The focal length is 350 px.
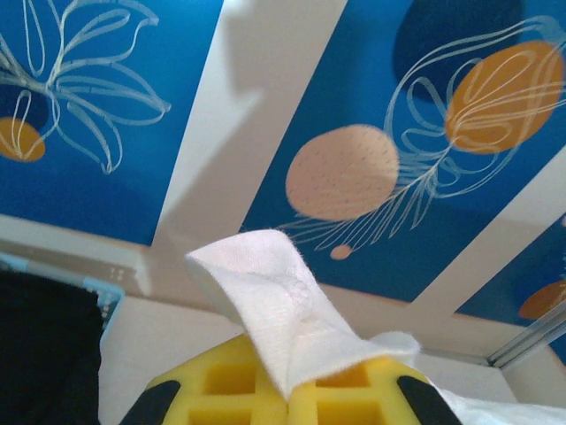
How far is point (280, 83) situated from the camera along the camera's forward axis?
0.423m

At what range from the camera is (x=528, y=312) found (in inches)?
32.14

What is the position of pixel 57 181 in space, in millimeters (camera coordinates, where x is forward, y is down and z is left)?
(469, -41, 309)

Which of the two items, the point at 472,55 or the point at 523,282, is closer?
the point at 472,55

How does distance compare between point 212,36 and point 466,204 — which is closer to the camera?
point 212,36

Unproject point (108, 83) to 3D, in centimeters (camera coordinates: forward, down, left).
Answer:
(39.9, -14.8, 20.3)

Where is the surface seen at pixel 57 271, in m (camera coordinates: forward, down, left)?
(0.509, 0.088, 0.335)

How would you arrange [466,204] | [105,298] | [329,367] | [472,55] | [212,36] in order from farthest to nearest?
[466,204] > [105,298] > [472,55] > [212,36] > [329,367]

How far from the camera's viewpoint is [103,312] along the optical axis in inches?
19.64

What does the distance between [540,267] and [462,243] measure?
0.742 ft

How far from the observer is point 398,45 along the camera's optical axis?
1.349 ft

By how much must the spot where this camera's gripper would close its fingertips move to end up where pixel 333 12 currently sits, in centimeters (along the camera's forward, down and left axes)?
(28.8, -25.5, -5.4)

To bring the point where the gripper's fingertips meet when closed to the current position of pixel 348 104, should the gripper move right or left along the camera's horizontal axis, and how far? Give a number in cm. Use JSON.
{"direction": "right", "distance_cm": 8.3}

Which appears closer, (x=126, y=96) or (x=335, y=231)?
(x=126, y=96)

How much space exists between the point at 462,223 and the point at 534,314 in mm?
428

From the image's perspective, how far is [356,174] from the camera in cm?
51.9

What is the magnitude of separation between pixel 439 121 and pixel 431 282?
0.356m

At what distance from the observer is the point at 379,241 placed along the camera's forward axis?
0.612 meters

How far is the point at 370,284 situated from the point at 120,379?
18.09 inches

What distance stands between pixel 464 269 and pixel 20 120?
0.764 m

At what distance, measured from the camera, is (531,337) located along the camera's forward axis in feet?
2.831

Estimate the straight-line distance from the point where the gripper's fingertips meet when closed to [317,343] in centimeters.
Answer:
1.6

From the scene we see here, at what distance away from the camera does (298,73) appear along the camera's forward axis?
16.43 inches

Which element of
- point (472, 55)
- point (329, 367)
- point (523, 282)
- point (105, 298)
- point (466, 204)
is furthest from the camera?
point (523, 282)

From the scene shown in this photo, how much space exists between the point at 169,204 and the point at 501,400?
0.877 metres

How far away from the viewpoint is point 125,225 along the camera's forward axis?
0.528 meters

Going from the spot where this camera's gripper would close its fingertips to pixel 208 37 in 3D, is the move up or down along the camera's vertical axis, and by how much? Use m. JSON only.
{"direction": "up", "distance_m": 0.227}
